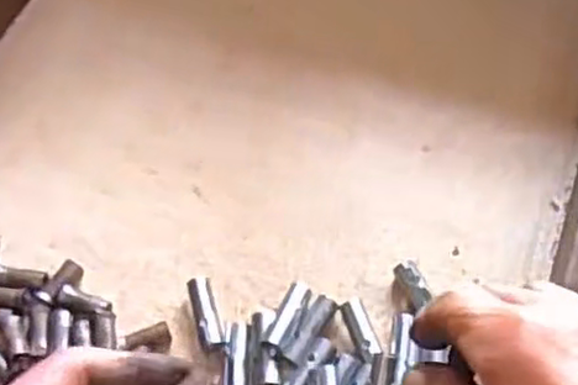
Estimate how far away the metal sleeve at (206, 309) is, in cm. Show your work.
Edges: (195, 276), (215, 351)
Real size ≈ 3.8 cm
Size in pixels = √((215 - 195)² + (351 - 276)²) = 78 px
Focal length ≈ 830 px
Distance = focal length × real size / size in pixels = 830 × 3.8 / 78 = 40.4 cm
